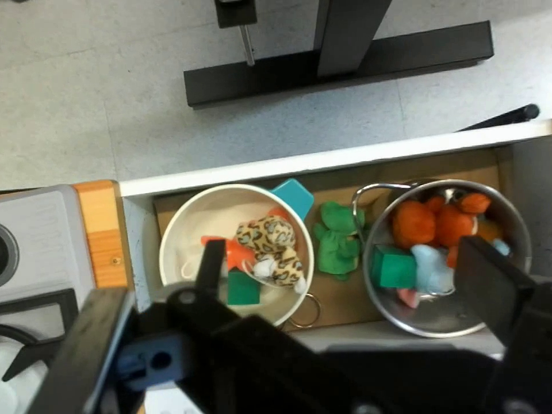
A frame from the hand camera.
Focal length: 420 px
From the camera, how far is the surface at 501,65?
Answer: From the viewpoint of this photo, the surface at 501,65 is 84.3 cm away.
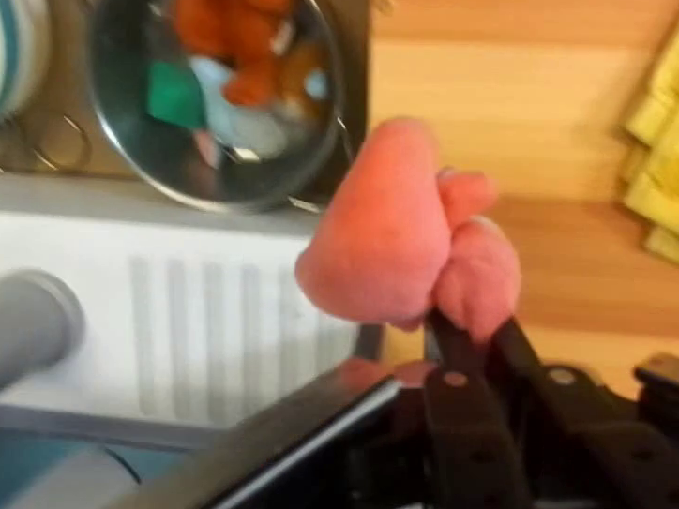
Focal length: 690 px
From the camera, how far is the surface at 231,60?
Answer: From the viewpoint of this photo, the surface at 231,60 is 35.7 cm away.
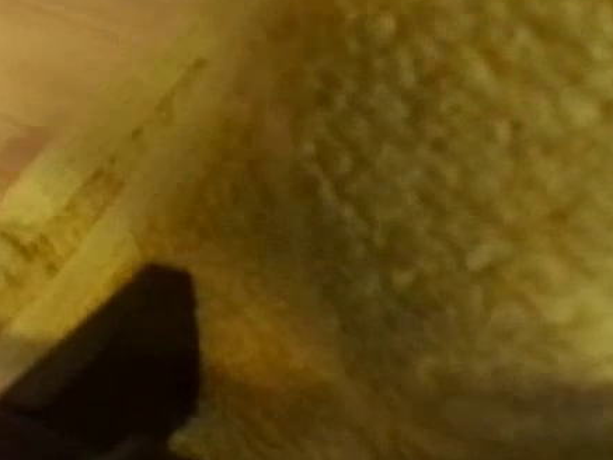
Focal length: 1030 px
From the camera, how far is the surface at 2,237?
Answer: From the viewpoint of this photo, the surface at 2,237 is 14.2 cm away.
